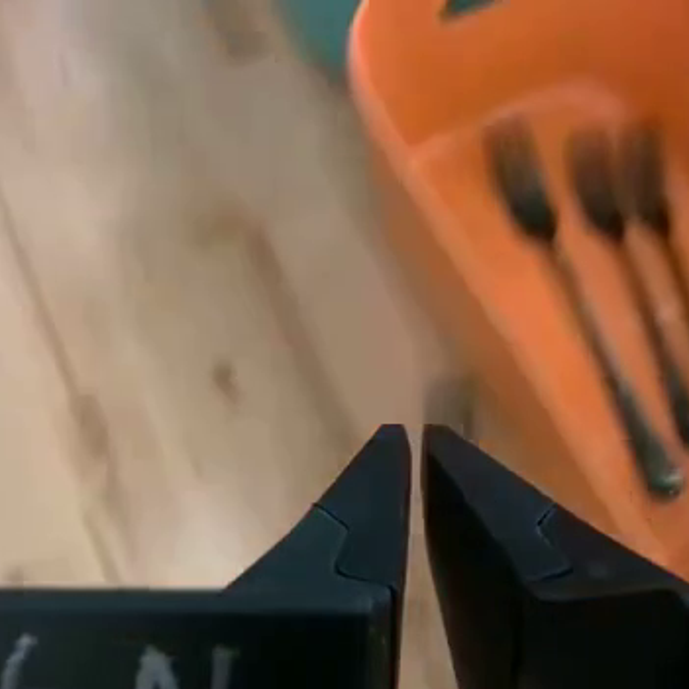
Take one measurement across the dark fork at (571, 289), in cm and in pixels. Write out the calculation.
True size ≈ 20.6 cm
Edges: (497, 126), (666, 498)
Apparent size = √((666 − 497)² + (498 − 126)²) = 409 px
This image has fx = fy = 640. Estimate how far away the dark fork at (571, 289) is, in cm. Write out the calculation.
Distance = focal length × true size / apparent size = 640 × 20.6 / 409 = 32.2 cm
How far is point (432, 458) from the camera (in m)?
0.093
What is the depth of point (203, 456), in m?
0.304
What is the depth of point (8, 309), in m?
0.319
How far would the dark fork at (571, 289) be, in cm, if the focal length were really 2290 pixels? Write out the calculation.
Distance = focal length × true size / apparent size = 2290 × 20.6 / 409 = 115.3 cm
